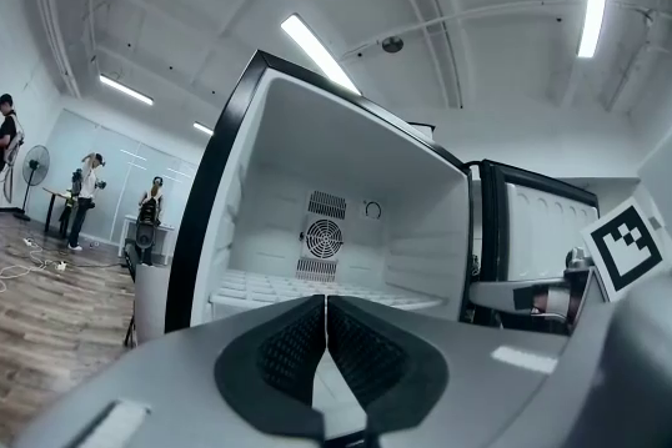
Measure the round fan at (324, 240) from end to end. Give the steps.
True span: about 8.3 cm
Edge pixels: (324, 220), (324, 258)
Apparent span = 258 - 220 = 38 px
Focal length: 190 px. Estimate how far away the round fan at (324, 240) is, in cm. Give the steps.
Distance from the camera = focal length * true span / apparent span = 190 * 8.3 / 38 = 41.5 cm
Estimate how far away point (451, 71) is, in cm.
183.6
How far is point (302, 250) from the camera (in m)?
0.373
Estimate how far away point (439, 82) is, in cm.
209.2
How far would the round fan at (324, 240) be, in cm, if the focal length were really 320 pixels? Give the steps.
Distance from the camera = focal length * true span / apparent span = 320 * 8.3 / 38 = 69.9 cm
